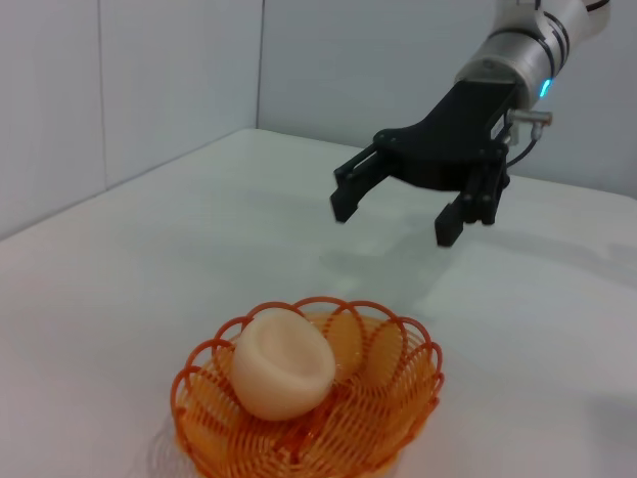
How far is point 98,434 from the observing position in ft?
1.14

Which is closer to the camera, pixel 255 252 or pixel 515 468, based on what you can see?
pixel 515 468

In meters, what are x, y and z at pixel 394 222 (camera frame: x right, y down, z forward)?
(0.083, -0.018, 0.683)

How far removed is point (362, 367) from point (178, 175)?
426 mm

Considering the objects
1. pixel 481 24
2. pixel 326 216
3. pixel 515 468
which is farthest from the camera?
pixel 481 24

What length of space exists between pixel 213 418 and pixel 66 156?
0.36 m

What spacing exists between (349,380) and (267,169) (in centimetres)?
45.4

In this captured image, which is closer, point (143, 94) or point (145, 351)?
point (145, 351)

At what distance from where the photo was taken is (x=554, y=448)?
1.246ft

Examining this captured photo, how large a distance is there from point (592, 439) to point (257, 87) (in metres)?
0.71

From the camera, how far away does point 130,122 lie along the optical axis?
674 millimetres

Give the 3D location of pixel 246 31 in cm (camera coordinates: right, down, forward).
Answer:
(-10.0, -28.9, 87.2)

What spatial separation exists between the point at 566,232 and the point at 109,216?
19.54 inches

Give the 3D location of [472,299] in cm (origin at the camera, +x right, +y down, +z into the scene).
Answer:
(13.4, 5.2, 54.2)

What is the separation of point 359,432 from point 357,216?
0.36 meters

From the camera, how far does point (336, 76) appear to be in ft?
2.99

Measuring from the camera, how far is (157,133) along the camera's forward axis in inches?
28.66

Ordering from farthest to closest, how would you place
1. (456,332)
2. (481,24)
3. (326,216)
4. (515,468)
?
(481,24), (326,216), (456,332), (515,468)

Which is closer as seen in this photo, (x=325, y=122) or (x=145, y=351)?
(x=145, y=351)

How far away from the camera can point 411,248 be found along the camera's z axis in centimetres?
62.6

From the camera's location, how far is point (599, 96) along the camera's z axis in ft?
2.73

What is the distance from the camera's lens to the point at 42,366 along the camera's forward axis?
395mm

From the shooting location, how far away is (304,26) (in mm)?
897
